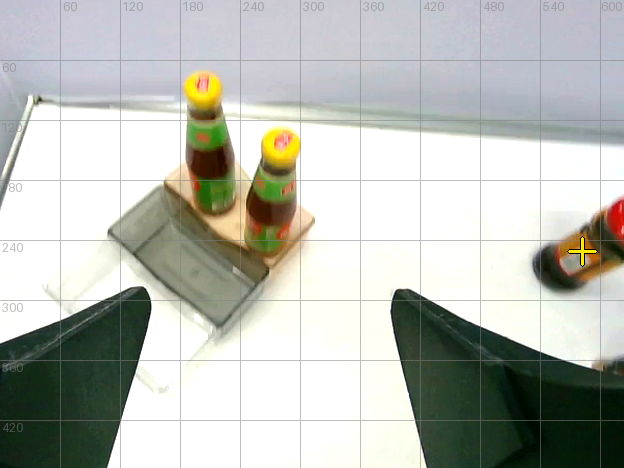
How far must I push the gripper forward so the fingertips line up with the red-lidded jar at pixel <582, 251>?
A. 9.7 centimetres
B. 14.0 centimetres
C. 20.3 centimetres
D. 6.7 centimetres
C
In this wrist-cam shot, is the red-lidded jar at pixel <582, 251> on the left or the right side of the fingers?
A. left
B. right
B
